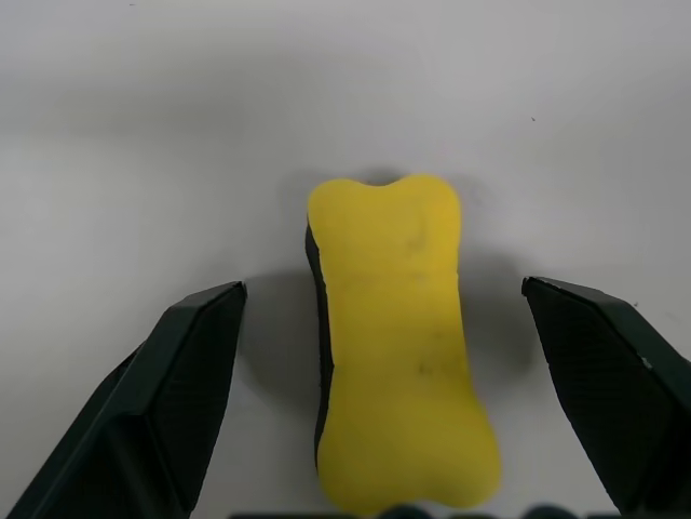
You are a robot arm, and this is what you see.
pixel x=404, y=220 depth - 3.6 in
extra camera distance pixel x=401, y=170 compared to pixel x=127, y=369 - 1.9 in
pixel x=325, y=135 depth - 4.4 in
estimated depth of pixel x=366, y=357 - 3.4 in
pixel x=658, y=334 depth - 2.7 in
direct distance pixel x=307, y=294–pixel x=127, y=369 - 1.9 in
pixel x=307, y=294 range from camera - 4.2 in
